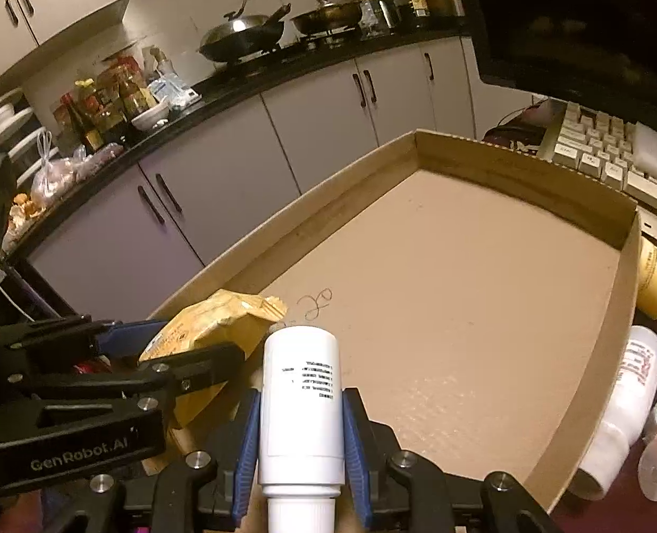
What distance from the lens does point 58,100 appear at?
2.516 feet

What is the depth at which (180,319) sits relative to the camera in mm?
161

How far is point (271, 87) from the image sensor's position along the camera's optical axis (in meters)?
0.849

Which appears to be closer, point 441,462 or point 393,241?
point 441,462

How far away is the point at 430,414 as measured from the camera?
132 millimetres

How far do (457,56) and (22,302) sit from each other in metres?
1.954

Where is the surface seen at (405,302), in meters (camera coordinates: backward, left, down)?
(-0.184, -0.044, 0.020)

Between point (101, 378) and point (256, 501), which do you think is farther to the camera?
point (256, 501)

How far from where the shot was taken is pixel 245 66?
3.387 feet

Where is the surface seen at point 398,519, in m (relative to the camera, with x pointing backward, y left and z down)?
(-0.058, -0.018, 0.058)

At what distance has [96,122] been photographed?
0.756m

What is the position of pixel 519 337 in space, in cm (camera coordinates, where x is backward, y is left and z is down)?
(-15.0, -10.2, 3.4)

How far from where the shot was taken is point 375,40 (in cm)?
100.3

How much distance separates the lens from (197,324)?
0.489ft

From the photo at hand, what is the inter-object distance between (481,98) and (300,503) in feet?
6.011

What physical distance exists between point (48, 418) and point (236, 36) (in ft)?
3.836

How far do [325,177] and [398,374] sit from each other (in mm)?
1022

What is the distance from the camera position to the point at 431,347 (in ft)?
0.519

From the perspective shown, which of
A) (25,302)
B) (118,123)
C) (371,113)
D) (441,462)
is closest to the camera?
(441,462)

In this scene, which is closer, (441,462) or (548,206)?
(441,462)

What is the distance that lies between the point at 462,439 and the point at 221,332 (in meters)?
0.122

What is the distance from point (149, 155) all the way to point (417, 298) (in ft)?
2.592

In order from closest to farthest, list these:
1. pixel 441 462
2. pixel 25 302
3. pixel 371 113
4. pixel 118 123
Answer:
pixel 441 462, pixel 25 302, pixel 118 123, pixel 371 113
